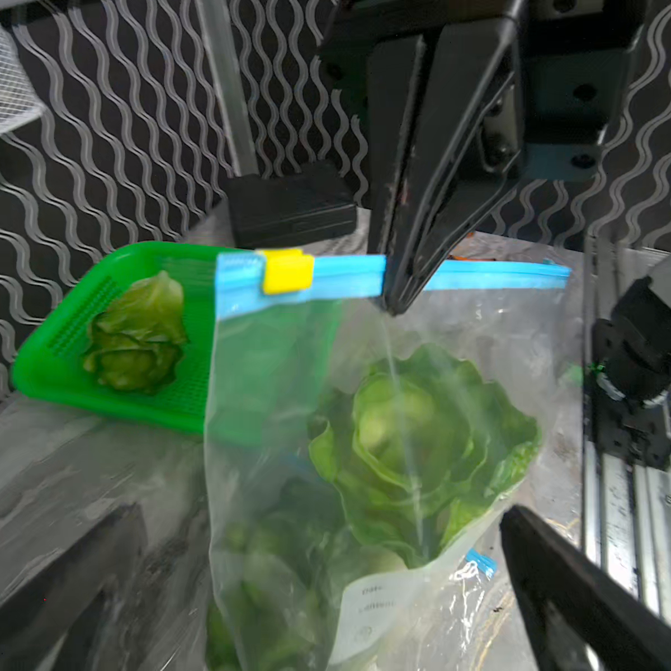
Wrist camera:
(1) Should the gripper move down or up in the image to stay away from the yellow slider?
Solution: down
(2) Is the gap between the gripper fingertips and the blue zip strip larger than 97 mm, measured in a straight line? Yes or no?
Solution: no
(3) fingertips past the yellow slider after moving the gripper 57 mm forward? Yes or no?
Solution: yes
